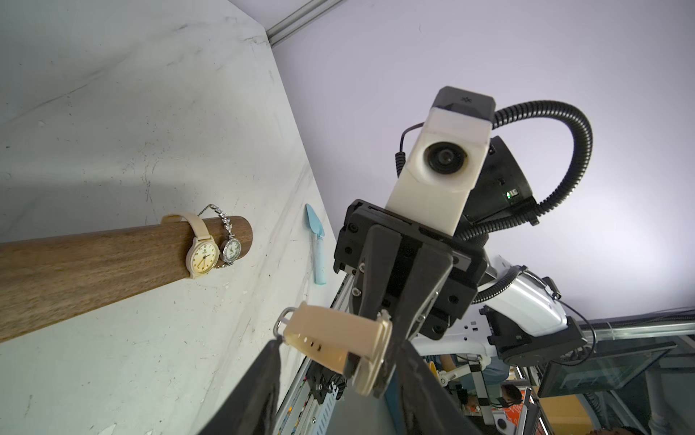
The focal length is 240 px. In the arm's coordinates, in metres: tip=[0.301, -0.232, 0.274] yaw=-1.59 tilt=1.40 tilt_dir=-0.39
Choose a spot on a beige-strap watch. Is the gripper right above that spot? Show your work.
Beige-strap watch: pixel (335, 335)
Going straight down, the gripper lands at: (34, 390)
Offset right in the picture ≈ 0.004 m
Offset up in the picture ≈ 0.007 m
Picture right, in the arm's axes = (cos(yaw), sin(yaw)) = (cos(-1.59), sin(-1.59)) = (-0.019, -1.000)
Picture up, in the arm's axes = (-sin(yaw), cos(yaw)) = (1.000, -0.019)
Move = offset right × picture right + offset up × picture up = 0.004 × (-0.019, -1.000) + 0.007 × (1.000, -0.019) = (0.007, -0.004) m
New position = tip + move = (0.301, -0.232) + (0.007, -0.004) = (0.308, -0.236) m
Distance to move = √(0.007² + (-0.004)²) = 0.008 m
Lined up (within 0.02 m)? 0.008 < 0.02, so yes
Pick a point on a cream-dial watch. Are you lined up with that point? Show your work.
Cream-dial watch: pixel (201, 259)
Going straight down, the gripper lands at: (34, 390)
Offset right in the picture ≈ 0.032 m
Offset up in the picture ≈ 0.098 m
Picture right, in the arm's axes = (cos(yaw), sin(yaw)) = (cos(-1.59), sin(-1.59)) = (-0.019, -1.000)
Picture up, in the arm's axes = (-sin(yaw), cos(yaw)) = (1.000, -0.019)
Move = offset right × picture right + offset up × picture up = 0.032 × (-0.019, -1.000) + 0.098 × (1.000, -0.019) = (0.097, -0.034) m
New position = tip + move = (0.301, -0.232) + (0.097, -0.034) = (0.398, -0.266) m
Distance to move = √(0.097² + (-0.034)²) = 0.103 m
Lined up (within 0.02 m)? 0.103 ≥ 0.02, so no
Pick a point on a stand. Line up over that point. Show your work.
Stand: pixel (93, 264)
Going straight down, the gripper lands at: (34, 390)
Offset right in the picture ≈ -0.036 m (measured parallel to the ground, though from here the point appears right of the landing spot)
Offset up in the picture ≈ 0.059 m
Picture right, in the arm's axes = (cos(yaw), sin(yaw)) = (cos(-1.59), sin(-1.59)) = (-0.019, -1.000)
Picture up, in the arm's axes = (-sin(yaw), cos(yaw)) = (1.000, -0.019)
Move = offset right × picture right + offset up × picture up = -0.036 × (-0.019, -1.000) + 0.059 × (1.000, -0.019) = (0.060, 0.035) m
New position = tip + move = (0.301, -0.232) + (0.060, 0.035) = (0.361, -0.197) m
Distance to move = √(0.060² + 0.035²) = 0.069 m
Lined up already (within 0.02 m)? 0.069 ≥ 0.02, so no
